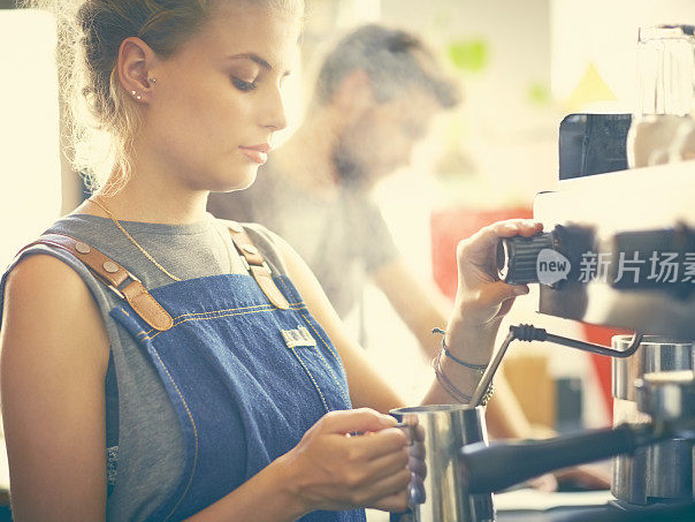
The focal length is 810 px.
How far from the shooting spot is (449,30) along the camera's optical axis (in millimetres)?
3399

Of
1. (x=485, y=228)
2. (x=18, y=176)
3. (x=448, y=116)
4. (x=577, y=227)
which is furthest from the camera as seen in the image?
(x=448, y=116)

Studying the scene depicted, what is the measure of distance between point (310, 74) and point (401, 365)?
0.88 meters

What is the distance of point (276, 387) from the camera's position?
88 centimetres

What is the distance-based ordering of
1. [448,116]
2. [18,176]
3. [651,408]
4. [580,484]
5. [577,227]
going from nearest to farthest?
[651,408] < [577,227] < [580,484] < [18,176] < [448,116]

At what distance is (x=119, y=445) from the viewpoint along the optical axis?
78 centimetres

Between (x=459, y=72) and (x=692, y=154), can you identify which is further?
(x=459, y=72)

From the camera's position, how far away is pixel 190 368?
2.67 feet

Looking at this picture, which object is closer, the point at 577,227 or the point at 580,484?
the point at 577,227

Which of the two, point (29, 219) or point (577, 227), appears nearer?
point (577, 227)

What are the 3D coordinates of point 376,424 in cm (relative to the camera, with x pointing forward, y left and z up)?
(69, -2, -14)

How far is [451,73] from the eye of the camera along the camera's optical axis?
3300mm

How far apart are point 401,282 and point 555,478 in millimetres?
705

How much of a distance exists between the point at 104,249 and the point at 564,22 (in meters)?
2.97

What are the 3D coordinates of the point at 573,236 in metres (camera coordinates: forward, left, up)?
(0.68, -0.19, 0.02)

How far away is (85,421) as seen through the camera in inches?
28.9

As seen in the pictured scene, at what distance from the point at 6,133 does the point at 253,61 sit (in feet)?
5.27

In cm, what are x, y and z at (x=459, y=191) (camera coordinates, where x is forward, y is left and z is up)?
(347, -48, 29)

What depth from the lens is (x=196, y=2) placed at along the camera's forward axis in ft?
2.80

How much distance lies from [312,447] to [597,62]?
2847 mm

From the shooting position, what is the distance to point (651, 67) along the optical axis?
0.79m

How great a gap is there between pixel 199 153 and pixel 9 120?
5.28 feet

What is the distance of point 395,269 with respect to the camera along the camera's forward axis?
190 cm
